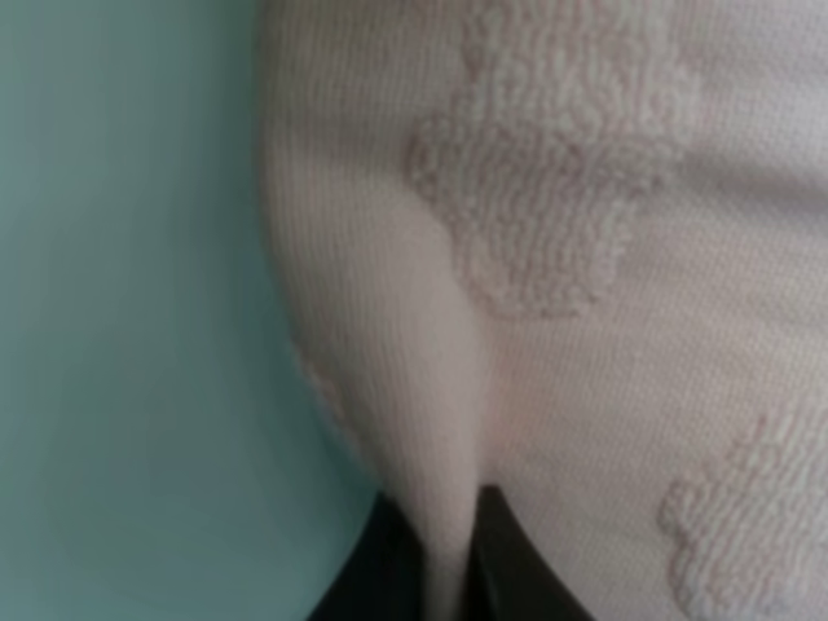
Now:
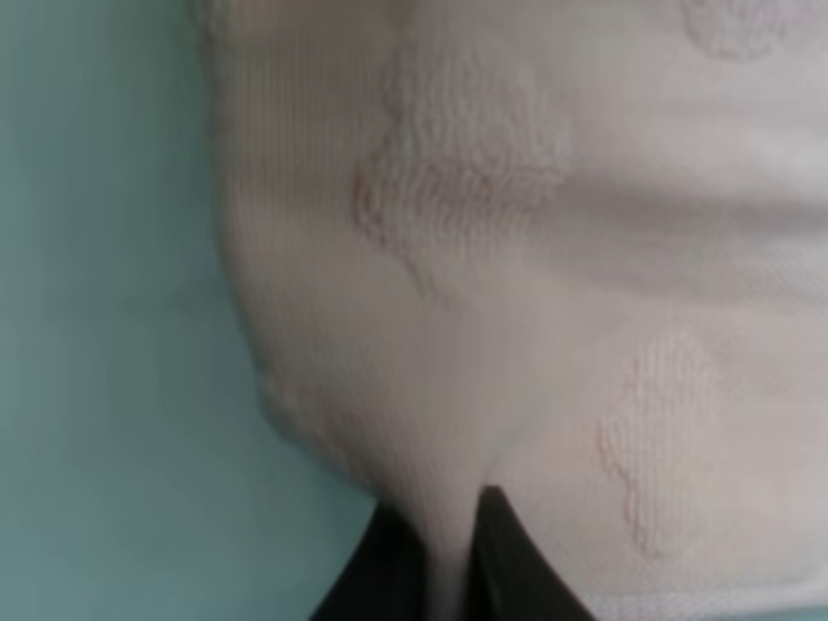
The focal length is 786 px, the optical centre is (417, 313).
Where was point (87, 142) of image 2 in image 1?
[124, 99]
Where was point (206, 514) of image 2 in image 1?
[245, 577]
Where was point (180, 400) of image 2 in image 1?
[223, 437]
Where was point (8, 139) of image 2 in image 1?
[23, 87]
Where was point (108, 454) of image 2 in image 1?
[129, 494]
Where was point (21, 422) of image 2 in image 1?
[26, 444]
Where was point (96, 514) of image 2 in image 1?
[111, 562]
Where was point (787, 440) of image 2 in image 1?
out of view
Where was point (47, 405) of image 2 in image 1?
[58, 427]
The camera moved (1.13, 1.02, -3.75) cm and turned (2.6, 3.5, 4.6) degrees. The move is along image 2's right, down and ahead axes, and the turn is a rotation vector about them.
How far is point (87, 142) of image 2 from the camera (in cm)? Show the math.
In image 1: (124, 99)
Lens distortion: small
Corrected for the turn = (124, 99) rotated by (-2.6, -3.5, -4.6) degrees = (56, 158)
Disparity in x = 56 − 87 = -31 px
Pixels from centre = 56 − 417 = -361 px
Depth = (focal length × move right − pixels from centre × move ahead) ÷ disparity = (786 × 1.13 − (-361) × (-3.75)) ÷ (-31) = (888.18 − 1353.75) ÷ (-31) = -465.57 ÷ (-31) = 15.0 cm
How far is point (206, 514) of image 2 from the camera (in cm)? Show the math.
In image 1: (245, 577)
Lens distortion: small
Corrected for the turn = (245, 577) rotated by (-2.6, -3.5, -4.6) degrees = (215, 637)
Disparity in y = 637 − 514 = 123 px
Pixels from centre = 637 − 313 = 324 px
Depth = (focal length × move down − pixels from centre × move ahead) ÷ disparity = (786 × 1.02 − 324 × (-3.75)) ÷ 123 = (801.72 − (-1215)) ÷ 123 = 2016.72 ÷ 123 = 16.4 cm
